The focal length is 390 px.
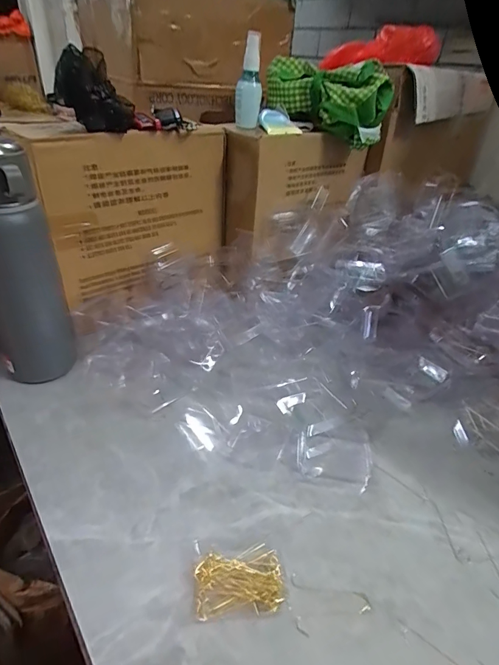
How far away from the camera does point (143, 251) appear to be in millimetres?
602

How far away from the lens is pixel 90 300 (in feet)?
1.928

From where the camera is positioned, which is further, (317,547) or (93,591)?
(317,547)

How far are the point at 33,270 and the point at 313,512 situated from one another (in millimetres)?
437

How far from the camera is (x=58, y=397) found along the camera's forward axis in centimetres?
48.8

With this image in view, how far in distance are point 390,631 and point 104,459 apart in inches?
11.99

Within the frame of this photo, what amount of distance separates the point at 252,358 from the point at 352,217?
1.045 ft

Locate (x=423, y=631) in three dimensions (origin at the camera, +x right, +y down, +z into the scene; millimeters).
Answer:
(135, 232, 302)

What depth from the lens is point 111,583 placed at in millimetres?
317

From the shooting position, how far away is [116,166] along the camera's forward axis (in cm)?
51.7

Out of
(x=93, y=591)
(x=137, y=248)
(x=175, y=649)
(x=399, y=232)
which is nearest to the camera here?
(x=175, y=649)

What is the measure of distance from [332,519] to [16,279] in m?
0.471

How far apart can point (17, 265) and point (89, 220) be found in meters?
0.109

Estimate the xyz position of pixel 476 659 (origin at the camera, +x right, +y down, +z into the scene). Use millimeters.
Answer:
(169, 244, 290)

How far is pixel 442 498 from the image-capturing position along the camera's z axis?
40.4 cm

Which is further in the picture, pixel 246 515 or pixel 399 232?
pixel 399 232

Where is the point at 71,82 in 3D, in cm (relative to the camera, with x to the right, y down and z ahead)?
(-23.7, -33.3, 51.8)

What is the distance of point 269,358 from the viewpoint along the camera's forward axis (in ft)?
1.794

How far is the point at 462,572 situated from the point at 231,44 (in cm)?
87.0

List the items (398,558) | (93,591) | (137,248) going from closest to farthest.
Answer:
(93,591), (398,558), (137,248)

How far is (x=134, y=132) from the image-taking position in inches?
20.24

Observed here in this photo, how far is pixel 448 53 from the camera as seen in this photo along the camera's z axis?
7.290ft

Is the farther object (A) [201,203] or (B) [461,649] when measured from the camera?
(A) [201,203]
